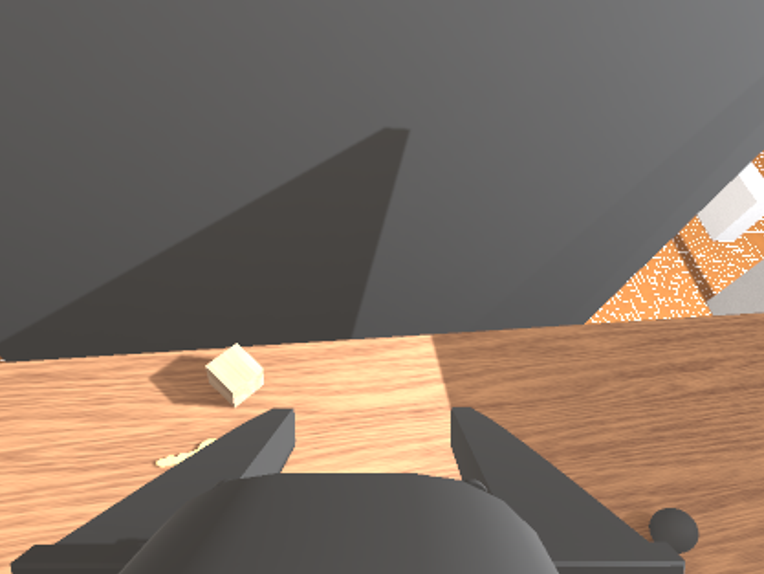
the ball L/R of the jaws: Right
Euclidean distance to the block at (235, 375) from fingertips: 28 centimetres
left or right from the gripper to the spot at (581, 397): Right
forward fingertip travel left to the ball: 24 centimetres
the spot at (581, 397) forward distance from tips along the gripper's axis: 35 centimetres
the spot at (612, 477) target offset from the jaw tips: Right by 22 centimetres / down by 15 centimetres / forward by 30 centimetres
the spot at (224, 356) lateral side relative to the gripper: Left
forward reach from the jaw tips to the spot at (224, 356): 26 centimetres
